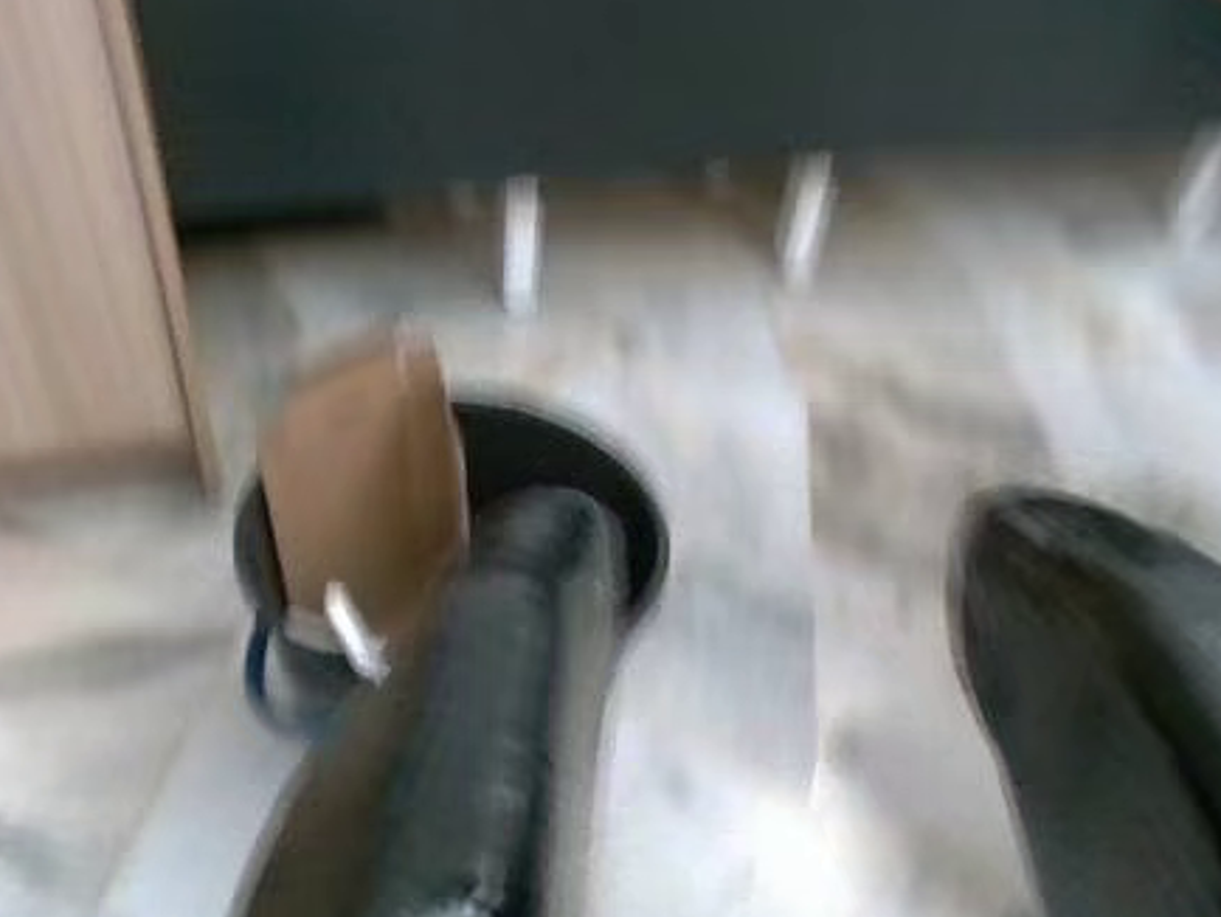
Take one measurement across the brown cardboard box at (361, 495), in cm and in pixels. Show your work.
Physical size ≈ 14.6 cm
Endpoints: (272, 515), (461, 474)
Size in the image = √((461 − 272)² + (515 − 474)²) = 193 px
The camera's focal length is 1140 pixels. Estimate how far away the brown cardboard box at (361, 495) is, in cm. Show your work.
Depth = focal length × physical size / size in the image = 1140 × 14.6 / 193 = 86.2 cm
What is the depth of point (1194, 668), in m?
0.067
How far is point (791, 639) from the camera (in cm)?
112.9
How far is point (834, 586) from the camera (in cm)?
118.4
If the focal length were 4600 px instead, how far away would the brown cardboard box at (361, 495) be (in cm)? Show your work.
Depth = focal length × physical size / size in the image = 4600 × 14.6 / 193 = 348.0 cm
